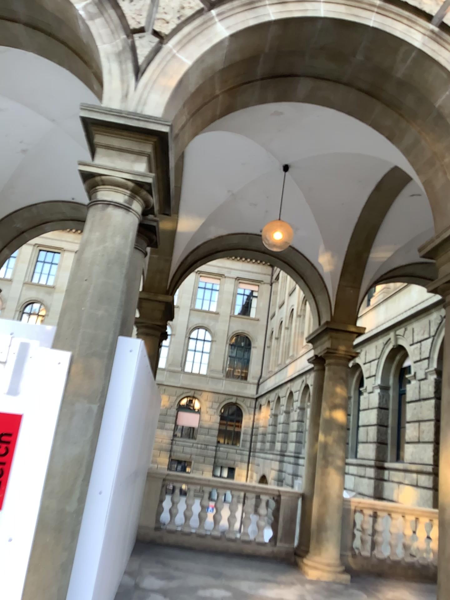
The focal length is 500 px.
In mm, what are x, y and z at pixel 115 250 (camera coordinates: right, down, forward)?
(-725, -284, 3287)

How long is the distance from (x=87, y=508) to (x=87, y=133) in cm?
247

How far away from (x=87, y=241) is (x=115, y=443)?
1.33 metres

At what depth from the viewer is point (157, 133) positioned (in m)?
3.47

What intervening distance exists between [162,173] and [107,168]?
43cm

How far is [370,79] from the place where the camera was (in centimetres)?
441

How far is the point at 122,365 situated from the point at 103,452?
58cm

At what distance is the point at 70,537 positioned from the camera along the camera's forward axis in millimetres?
2902

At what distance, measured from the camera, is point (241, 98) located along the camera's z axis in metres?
4.67

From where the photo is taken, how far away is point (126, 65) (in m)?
3.60

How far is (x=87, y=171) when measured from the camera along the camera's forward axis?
3377 millimetres

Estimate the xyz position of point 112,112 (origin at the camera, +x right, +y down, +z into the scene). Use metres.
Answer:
(-0.77, -1.24, 3.40)

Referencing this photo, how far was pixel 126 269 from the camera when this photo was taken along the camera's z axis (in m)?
3.42

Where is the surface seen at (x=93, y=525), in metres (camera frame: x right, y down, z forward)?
(-0.79, 1.40, 3.00)

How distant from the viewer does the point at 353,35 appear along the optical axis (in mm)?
4020

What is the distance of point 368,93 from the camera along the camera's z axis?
4547 mm

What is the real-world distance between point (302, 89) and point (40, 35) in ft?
8.05

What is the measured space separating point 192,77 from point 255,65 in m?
0.78
